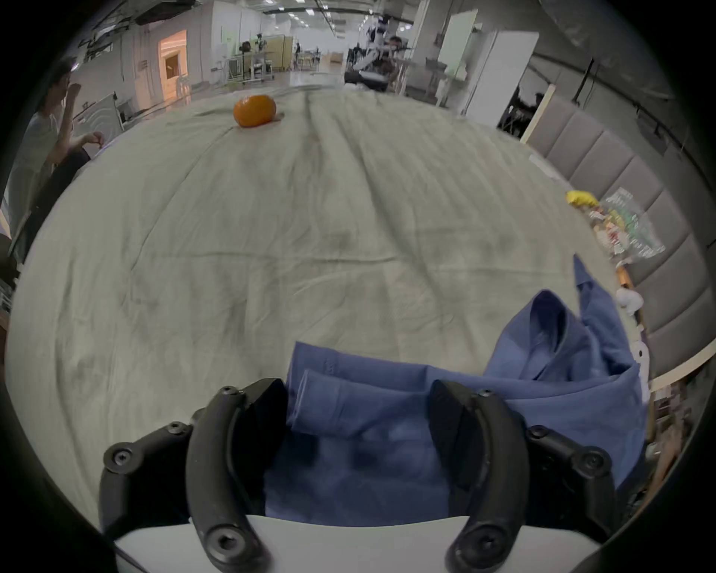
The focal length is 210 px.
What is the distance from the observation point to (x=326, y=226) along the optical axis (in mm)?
151

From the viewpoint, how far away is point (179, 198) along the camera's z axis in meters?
0.148

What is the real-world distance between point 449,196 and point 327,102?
0.368 metres

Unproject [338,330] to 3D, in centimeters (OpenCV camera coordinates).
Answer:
(-1.1, 2.4, 11.5)

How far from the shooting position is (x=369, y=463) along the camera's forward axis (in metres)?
0.095

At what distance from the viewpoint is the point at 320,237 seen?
145mm

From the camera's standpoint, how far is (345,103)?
354mm

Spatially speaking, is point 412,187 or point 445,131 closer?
point 412,187

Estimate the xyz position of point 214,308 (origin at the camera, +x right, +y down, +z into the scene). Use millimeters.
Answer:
(-86, 12, 108)

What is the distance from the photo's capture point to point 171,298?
104 mm

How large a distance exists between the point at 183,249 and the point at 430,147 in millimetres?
347

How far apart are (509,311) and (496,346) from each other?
0.102 feet

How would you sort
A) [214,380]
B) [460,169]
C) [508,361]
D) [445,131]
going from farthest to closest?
1. [445,131]
2. [460,169]
3. [508,361]
4. [214,380]

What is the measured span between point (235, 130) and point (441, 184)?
1.022 feet

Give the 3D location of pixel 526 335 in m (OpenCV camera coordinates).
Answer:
(0.144, 0.041, 0.142)

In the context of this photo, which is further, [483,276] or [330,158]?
[330,158]

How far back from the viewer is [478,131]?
17.94 inches

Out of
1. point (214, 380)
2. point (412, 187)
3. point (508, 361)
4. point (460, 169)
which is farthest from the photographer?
point (460, 169)

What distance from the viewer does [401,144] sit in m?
0.258

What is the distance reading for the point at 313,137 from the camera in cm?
22.9

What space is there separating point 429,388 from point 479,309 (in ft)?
0.219

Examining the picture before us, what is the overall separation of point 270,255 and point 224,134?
27.4 cm

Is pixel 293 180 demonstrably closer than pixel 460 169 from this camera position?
Yes
